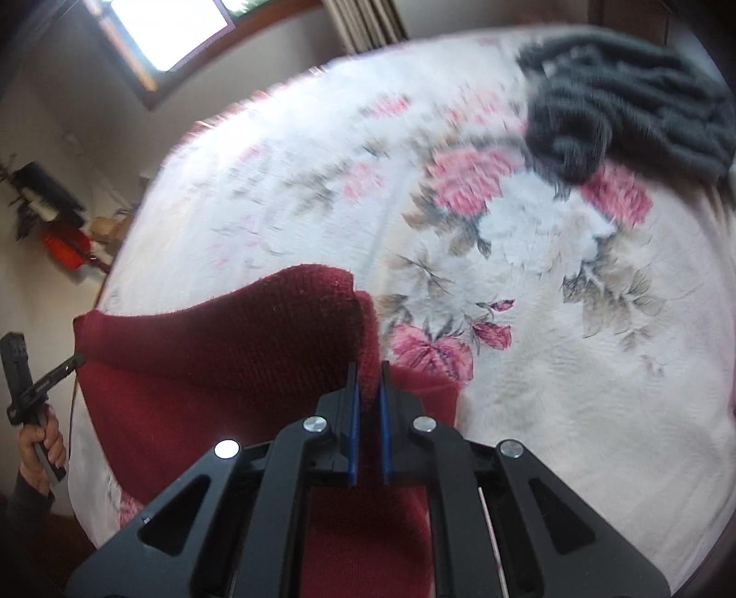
Can you see whether the surface at (211, 329) or the surface at (512, 88) is farther from the camera?
[A] the surface at (512, 88)
[B] the surface at (211, 329)
=> A
distance from camera to the surface at (442, 269)?
[A] 29.0 cm
[B] 19.9 cm
=> A
Need the farther of the surface at (391, 329) and the surface at (244, 212) from the camera.
[A] the surface at (391, 329)
[B] the surface at (244, 212)
=> B
What's the camera's distance to the surface at (258, 455)?
[A] 2.3 cm
[B] 6.8 cm
[C] 1.3 cm
[D] 3.9 cm
=> B
Estimate, in the real 3D scene, the distance from the surface at (442, 269) to the surface at (258, 455).
[A] 38.6 cm
[B] 26.0 cm
=> B
how about the surface at (414, 256), is it farther than 10 cm from the camera
[A] Yes
[B] No
=> A
